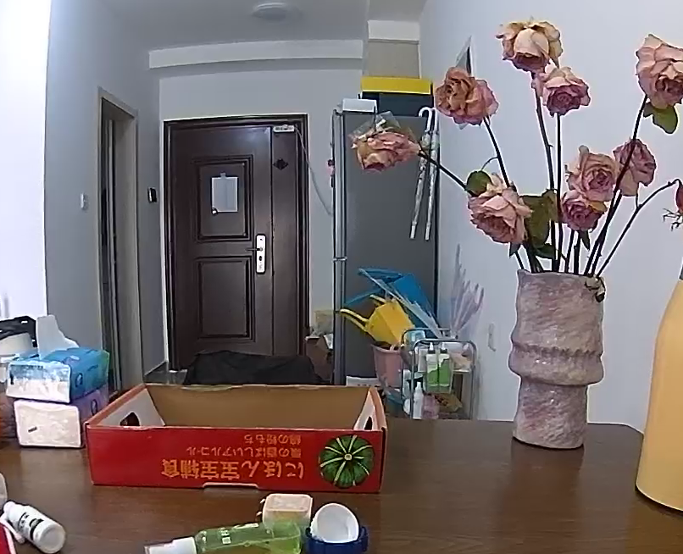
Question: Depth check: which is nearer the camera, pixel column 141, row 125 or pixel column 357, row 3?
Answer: Pixel column 357, row 3.

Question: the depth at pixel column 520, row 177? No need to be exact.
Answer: Around 1.9 metres.

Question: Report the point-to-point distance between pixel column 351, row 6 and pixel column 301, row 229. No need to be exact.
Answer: Around 1.9 metres.

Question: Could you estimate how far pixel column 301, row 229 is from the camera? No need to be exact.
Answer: Around 5.1 metres.

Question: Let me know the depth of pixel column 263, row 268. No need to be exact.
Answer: Around 5.1 metres.

